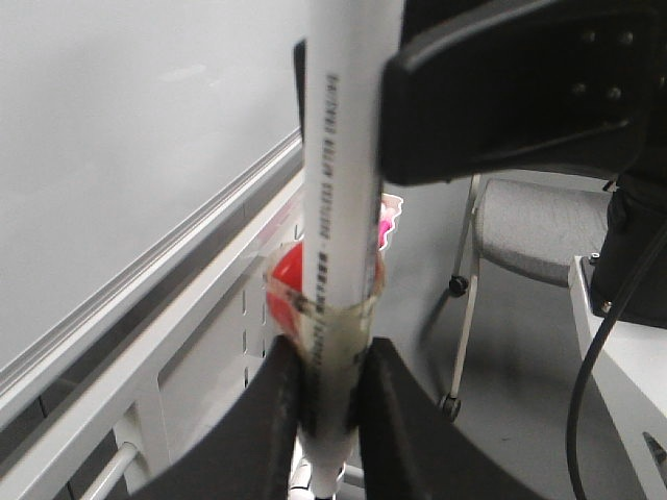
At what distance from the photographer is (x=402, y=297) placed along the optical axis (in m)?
1.556

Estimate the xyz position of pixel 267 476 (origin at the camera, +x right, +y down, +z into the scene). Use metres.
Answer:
(-0.008, 0.031, 0.066)

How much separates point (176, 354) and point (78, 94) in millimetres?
173

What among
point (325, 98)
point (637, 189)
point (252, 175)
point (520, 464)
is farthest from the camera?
point (520, 464)

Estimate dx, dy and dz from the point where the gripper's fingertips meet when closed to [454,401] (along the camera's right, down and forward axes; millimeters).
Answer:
(276, 362, 1063)

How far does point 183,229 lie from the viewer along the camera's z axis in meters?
0.293

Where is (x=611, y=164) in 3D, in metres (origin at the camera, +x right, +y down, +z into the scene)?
(0.069, -0.016, 0.130)

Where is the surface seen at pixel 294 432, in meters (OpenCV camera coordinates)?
(-0.007, 0.036, 0.091)

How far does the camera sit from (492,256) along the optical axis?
1.065 metres

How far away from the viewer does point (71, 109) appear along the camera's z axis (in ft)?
0.680

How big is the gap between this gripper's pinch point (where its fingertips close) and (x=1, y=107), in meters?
0.149

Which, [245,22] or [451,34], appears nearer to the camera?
[451,34]

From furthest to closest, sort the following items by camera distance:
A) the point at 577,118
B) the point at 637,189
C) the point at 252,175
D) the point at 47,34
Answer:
1. the point at 252,175
2. the point at 637,189
3. the point at 47,34
4. the point at 577,118

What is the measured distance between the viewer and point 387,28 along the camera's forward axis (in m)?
0.078

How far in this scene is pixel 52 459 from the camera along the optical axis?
0.712ft

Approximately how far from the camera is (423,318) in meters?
1.478

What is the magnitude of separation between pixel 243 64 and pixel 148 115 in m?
0.107

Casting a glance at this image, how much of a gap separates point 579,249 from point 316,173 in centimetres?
108.5

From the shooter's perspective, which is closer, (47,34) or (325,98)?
(325,98)

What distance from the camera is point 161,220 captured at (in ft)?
0.901

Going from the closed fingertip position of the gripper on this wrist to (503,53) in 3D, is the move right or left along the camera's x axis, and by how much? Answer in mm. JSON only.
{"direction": "right", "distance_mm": 31}

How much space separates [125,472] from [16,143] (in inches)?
7.97

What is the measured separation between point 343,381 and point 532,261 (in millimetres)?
995

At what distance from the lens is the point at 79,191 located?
0.217 m

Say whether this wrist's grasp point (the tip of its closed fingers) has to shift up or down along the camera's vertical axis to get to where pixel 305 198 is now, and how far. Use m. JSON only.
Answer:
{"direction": "up", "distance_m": 0.039}

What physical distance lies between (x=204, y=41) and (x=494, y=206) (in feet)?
3.338
